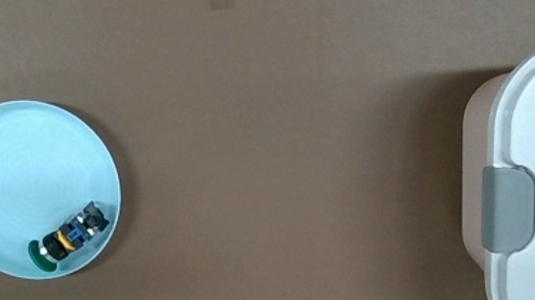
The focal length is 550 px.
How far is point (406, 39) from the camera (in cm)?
52.6
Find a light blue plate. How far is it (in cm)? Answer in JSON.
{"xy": [24, 165], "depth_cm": 56.7}
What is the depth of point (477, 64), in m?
0.527
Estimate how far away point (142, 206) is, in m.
0.571
